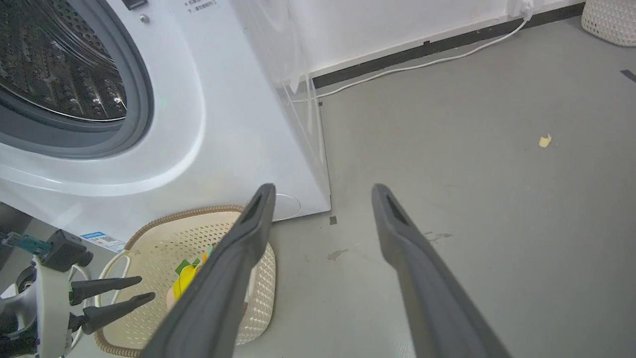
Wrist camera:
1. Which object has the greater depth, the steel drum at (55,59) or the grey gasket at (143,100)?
steel drum
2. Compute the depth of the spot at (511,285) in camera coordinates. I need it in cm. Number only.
40.0
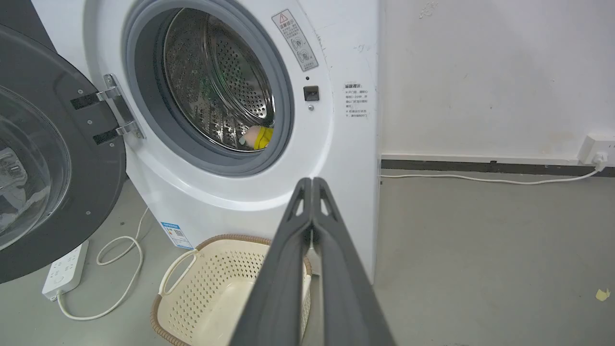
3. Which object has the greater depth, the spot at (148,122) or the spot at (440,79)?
spot at (440,79)
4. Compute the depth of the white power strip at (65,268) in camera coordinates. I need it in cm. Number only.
70.3
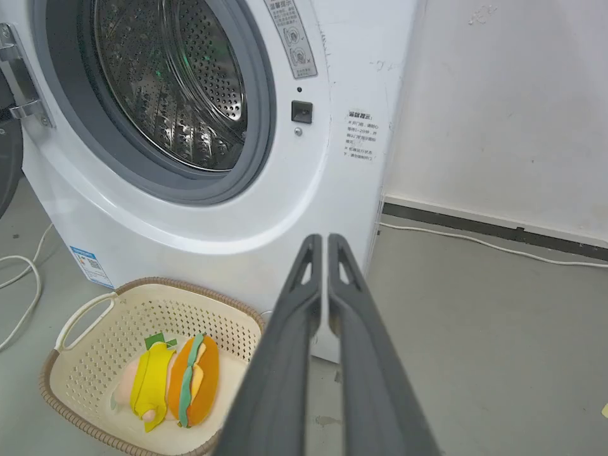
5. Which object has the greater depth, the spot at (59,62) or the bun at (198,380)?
bun at (198,380)
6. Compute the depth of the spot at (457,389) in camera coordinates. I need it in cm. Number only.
57.5
